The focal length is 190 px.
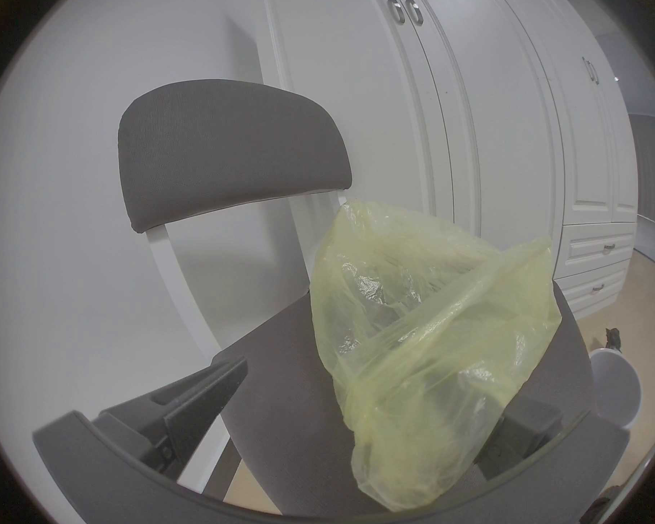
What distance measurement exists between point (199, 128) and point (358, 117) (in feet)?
1.090

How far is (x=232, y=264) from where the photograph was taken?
1.732 feet

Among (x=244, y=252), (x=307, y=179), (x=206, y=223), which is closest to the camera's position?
(x=307, y=179)

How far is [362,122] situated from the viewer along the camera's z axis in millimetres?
357

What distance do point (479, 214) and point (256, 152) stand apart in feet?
1.624

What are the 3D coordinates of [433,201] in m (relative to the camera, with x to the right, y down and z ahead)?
(0.247, -0.142, 0.391)

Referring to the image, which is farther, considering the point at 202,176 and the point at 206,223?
the point at 206,223

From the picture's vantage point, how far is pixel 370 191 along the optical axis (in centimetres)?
41.3

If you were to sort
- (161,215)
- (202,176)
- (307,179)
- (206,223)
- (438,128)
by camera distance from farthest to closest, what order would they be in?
1. (206,223)
2. (438,128)
3. (307,179)
4. (202,176)
5. (161,215)

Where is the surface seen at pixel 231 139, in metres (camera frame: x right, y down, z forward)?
(-0.123, -0.157, 0.197)

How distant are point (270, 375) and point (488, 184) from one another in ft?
1.853

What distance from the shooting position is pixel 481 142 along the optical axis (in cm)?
30.9

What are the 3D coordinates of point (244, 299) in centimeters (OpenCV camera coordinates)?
(-26.6, 11.8, 56.2)

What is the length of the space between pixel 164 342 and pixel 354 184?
1.994 feet

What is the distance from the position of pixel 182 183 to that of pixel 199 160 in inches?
1.32

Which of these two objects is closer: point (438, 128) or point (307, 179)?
point (307, 179)

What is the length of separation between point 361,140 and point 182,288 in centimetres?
43.4

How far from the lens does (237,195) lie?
21.1 cm

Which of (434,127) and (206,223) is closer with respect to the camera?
(434,127)

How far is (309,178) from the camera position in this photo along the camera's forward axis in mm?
291

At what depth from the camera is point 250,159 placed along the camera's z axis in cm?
21.8

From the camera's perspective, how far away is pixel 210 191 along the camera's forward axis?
0.611 feet

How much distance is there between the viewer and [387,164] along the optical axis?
383mm
